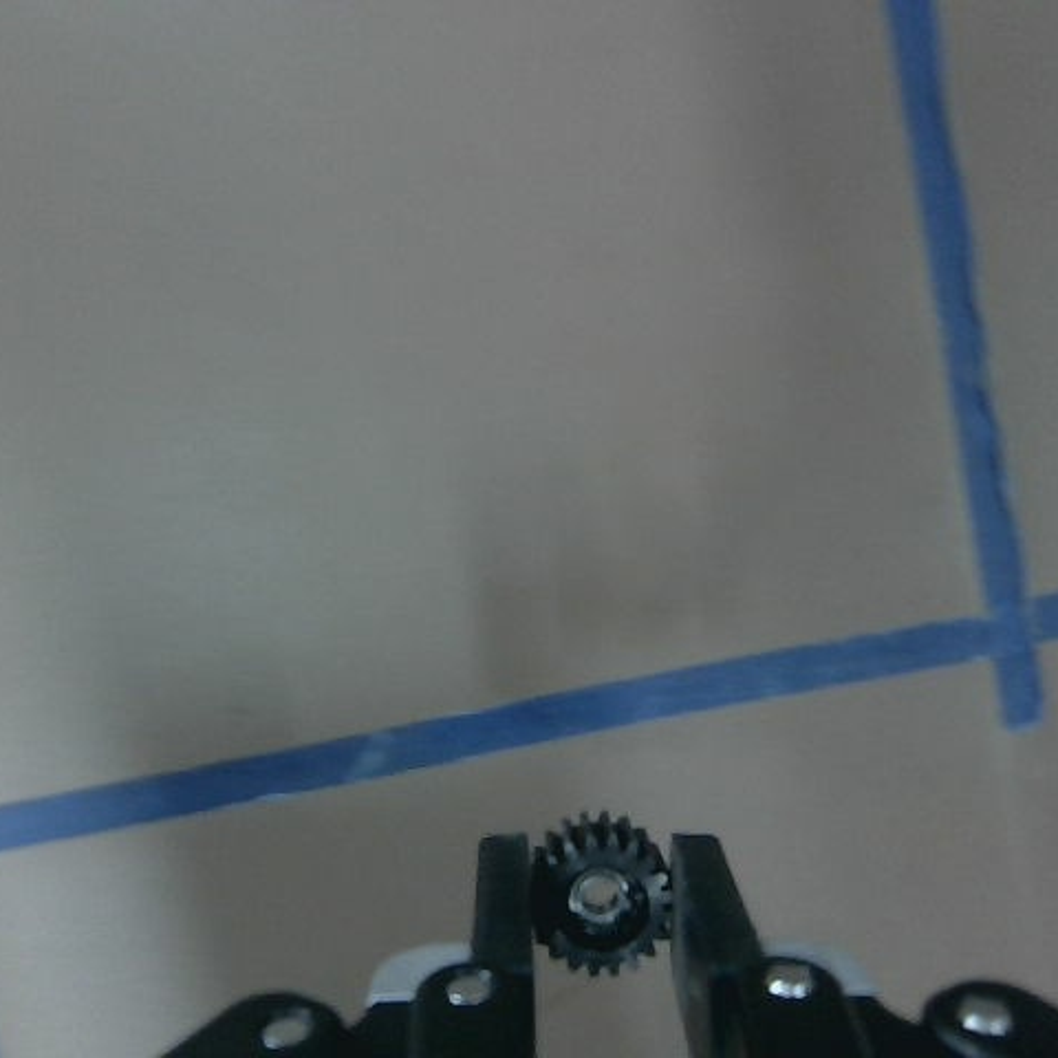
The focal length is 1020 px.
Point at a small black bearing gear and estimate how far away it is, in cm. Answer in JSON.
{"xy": [598, 898], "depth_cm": 14.0}
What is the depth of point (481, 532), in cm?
21.3
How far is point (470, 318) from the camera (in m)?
0.207
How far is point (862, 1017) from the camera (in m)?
0.106
